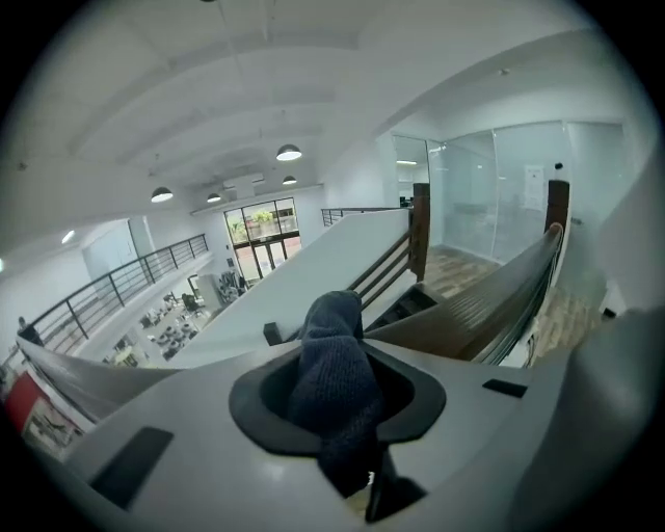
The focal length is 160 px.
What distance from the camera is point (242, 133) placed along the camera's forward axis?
113.75 inches

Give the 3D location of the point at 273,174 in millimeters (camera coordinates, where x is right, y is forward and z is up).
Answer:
(-2326, 5529, 3510)

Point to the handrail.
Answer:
[488,302]

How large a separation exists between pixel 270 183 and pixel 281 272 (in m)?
5.62

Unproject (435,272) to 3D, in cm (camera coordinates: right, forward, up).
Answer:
(159.1, 217.7, -15.5)

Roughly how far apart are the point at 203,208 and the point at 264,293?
21.089 feet

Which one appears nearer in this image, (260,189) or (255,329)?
(255,329)

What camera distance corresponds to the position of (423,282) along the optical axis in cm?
201.3

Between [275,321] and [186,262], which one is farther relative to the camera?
[186,262]

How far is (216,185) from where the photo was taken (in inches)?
189.52

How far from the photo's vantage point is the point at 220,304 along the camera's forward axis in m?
6.10

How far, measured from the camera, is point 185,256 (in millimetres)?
4686

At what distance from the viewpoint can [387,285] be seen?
193.2cm

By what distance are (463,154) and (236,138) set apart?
16.981 feet

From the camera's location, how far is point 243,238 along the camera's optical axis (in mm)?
6718

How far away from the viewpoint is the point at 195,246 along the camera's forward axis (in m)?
5.34

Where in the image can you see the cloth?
[335, 375]

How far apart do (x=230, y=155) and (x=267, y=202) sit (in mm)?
2836

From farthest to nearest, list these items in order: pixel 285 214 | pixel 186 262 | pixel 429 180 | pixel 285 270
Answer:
pixel 285 214 > pixel 186 262 > pixel 429 180 > pixel 285 270
